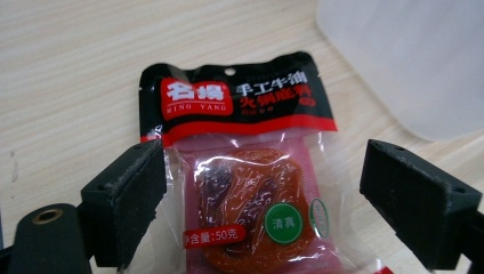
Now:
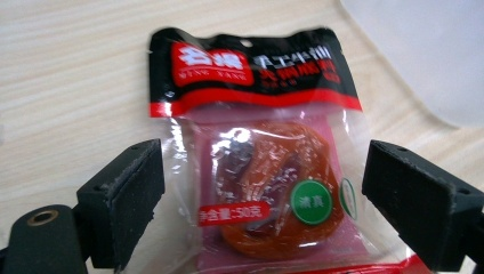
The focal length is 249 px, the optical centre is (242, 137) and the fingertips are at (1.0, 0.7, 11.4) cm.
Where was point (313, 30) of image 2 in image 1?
[291, 54]
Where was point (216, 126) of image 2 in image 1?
[199, 155]
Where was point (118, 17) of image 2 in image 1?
[114, 55]
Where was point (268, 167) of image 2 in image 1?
[245, 192]
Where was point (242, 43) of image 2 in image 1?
[225, 73]
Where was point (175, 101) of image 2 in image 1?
[163, 133]
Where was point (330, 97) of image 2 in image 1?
[305, 121]
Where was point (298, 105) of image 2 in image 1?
[275, 131]
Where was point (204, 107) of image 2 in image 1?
[189, 139]
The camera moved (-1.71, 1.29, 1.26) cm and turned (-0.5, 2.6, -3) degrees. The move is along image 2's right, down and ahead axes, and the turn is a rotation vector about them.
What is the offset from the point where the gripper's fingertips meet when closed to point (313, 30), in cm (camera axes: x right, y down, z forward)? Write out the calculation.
Same point in image 1: (291, 54)
Lens distortion: small
With the camera's turn undone = (291, 54) rotated by (0.5, -2.6, 3) degrees = (284, 55)
Shift in x = 284 − 313 = -29 px
Pixels from centre = 284 − 242 = 42 px
Depth = (focal length × move right − pixels from centre × move ahead) / shift = (249 × (-1.71) − 42 × 1.26) / (-29) = (-425.79 − 52.92) / (-29) = -478.71 / (-29) = 16.5 cm
Right of the camera = (x − centre x) × depth / focal length = (313 − 242) × 16.5 / 249 = 4.7 cm
Down from the camera = (y − centre y) × depth / focal length = (30 − 137) × 16.5 / 249 = -7.1 cm
Offset = (right, down, depth) − fingertips = (4.7, -7.1, 16.5) − (1.0, 0.7, 11.4) = (3.7, -7.8, 5.1) cm
Between the fingers? no
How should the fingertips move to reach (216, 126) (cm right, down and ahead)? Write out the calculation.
Same point in image 1: (199, 155)
Lens distortion: small
With the camera's turn undone = (199, 155) rotated by (0.5, -2.6, 3) degrees = (186, 150)
Shift in x = 186 − 216 = -30 px
Pixels from centre = 186 − 242 = -56 px
Depth = (focal length × move right − pixels from centre × move ahead) / shift = (249 × (-1.71) − (-56) × 1.26) / (-30) = (-425.79 − (-70.56)) / (-30) = -355.23 / (-30) = 11.8 cm
Right of the camera = (x − centre x) × depth / focal length = (216 − 242) × 11.8 / 249 = -1.2 cm
Down from the camera = (y − centre y) × depth / focal length = (126 − 137) × 11.8 / 249 = -0.5 cm
Offset = (right, down, depth) − fingertips = (-1.2, -0.5, 11.8) − (1.0, 0.7, 11.4) = (-2.2, -1.2, 0.4) cm
Between the fingers? maybe
